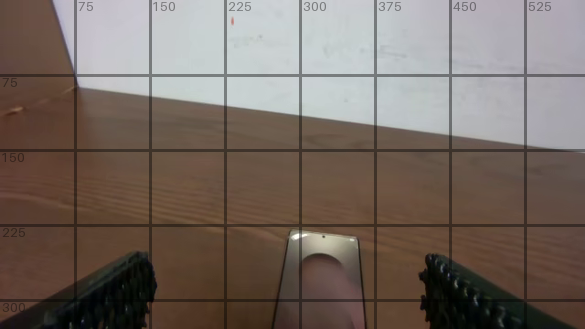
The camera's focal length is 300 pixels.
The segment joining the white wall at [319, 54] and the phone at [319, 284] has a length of 419 mm.
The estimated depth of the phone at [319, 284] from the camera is 280 mm.
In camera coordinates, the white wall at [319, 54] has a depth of 554 mm.
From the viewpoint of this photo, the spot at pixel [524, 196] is 438 mm away.
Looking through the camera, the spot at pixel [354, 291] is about 276 mm away.
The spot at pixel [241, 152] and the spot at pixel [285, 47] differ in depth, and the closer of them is the spot at pixel [241, 152].
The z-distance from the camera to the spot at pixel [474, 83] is 551 mm.
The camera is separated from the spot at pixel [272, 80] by 587 mm.
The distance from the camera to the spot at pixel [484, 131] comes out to 597 mm.
